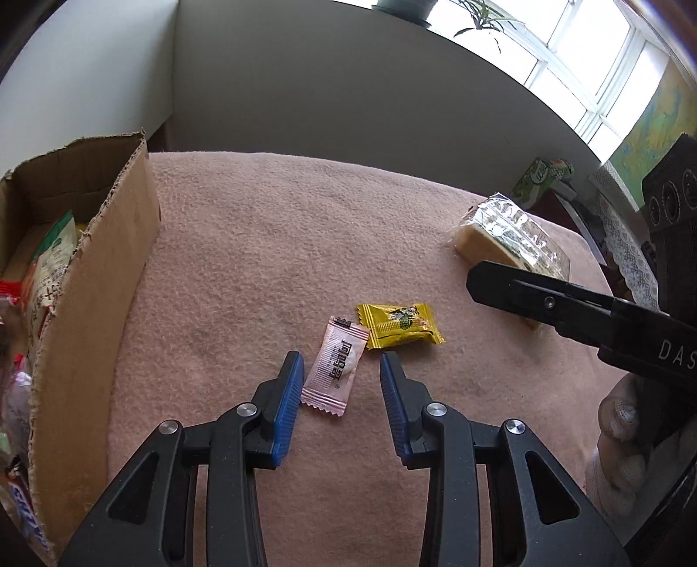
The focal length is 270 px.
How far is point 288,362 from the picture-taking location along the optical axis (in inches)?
4.26

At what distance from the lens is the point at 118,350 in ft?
0.31

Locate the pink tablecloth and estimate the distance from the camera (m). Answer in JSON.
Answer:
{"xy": [261, 261], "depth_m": 0.148}

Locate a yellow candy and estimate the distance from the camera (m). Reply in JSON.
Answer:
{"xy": [399, 325], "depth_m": 0.143}

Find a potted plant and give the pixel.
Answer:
(404,4)

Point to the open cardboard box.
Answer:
(109, 261)

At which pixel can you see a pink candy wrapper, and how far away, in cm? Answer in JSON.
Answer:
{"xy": [333, 366], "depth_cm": 12.4}

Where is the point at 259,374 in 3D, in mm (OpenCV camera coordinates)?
(-39, 39, 116)

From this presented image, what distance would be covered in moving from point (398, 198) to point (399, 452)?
19.9 cm

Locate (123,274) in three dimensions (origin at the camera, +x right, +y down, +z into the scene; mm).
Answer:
(-105, -7, 97)

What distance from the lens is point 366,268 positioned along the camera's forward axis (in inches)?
6.61

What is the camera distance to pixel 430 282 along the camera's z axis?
0.18m

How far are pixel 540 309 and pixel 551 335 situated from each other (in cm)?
16.0

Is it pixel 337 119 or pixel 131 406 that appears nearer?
pixel 131 406

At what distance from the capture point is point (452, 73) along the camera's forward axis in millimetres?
463

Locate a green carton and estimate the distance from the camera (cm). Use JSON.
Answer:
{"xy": [540, 179], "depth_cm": 67.2}

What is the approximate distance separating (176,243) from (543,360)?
0.28 m

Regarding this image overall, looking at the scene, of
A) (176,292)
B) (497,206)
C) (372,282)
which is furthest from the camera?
(497,206)

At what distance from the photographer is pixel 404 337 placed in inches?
5.52

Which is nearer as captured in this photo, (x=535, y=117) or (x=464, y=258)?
(x=464, y=258)

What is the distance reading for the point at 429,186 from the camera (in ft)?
0.81

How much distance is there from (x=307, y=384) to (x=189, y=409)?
57 mm

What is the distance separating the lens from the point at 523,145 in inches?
25.15
